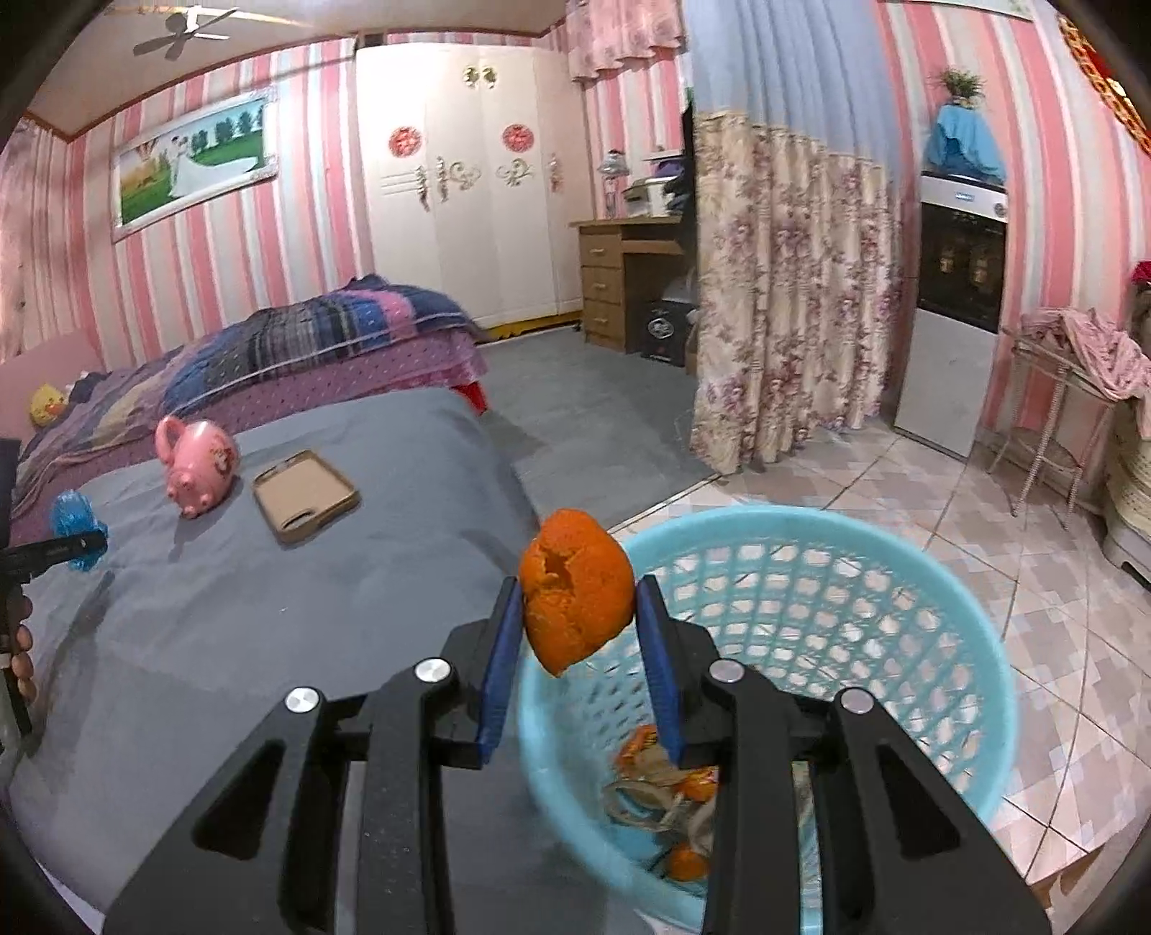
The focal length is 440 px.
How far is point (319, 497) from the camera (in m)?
0.319
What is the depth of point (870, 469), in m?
1.188
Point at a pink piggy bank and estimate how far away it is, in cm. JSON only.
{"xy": [198, 464], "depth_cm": 30.0}
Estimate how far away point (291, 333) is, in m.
1.064
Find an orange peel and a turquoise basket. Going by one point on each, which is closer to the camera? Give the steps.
Orange peel: at (576, 587), depth ~ 11.1 cm
Turquoise basket: at (936, 576), depth ~ 19.3 cm
Depths: 11.1 < 19.3
Closer: orange peel
